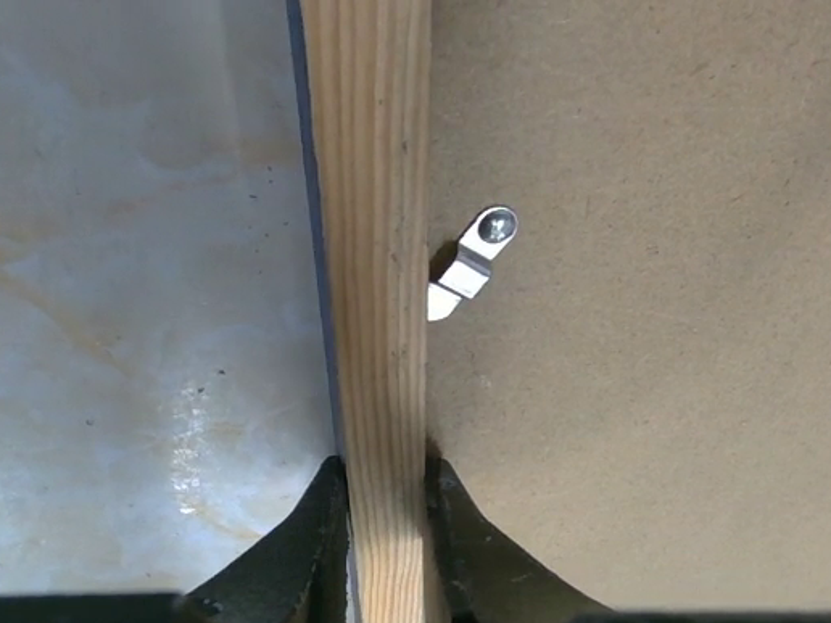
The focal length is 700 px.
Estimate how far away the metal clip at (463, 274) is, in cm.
12.5
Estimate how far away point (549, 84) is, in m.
0.11
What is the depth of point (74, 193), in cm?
10.3
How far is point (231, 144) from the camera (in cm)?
10.3
